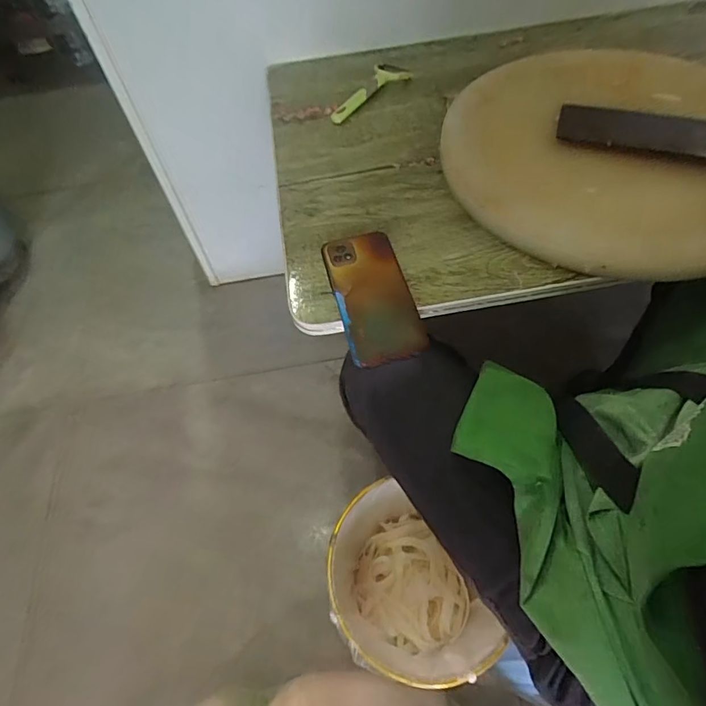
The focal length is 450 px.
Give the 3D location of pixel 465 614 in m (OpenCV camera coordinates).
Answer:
(0.166, 0.387, 0.669)

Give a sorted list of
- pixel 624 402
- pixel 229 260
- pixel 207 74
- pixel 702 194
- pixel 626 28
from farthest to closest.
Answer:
pixel 229 260 > pixel 207 74 > pixel 626 28 > pixel 702 194 > pixel 624 402

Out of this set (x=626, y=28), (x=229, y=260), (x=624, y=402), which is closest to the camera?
(x=624, y=402)

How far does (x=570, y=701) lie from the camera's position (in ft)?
1.295

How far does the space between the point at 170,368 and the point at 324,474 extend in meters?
0.467

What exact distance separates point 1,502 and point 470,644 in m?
0.902

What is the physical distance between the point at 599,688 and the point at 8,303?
1.420 metres

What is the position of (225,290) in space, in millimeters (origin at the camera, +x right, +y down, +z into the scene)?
(-327, -160, 1164)

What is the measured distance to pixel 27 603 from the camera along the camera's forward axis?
2.630ft

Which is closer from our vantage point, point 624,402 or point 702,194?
point 624,402

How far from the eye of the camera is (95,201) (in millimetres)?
1409

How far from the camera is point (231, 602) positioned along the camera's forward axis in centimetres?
79.9

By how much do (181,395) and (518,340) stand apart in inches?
29.28

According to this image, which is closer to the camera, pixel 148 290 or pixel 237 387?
pixel 237 387

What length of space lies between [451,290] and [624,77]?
1.464 ft

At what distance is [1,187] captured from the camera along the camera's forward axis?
4.950 feet

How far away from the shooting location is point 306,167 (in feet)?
2.010

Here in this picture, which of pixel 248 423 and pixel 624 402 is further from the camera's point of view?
pixel 248 423

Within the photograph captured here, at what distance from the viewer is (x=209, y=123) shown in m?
0.953

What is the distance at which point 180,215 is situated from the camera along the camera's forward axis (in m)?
1.026

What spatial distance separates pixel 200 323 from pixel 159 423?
0.283m

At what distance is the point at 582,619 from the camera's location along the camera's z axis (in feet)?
1.148

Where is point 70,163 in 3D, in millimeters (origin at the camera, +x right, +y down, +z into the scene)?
(-878, -588, 1407)
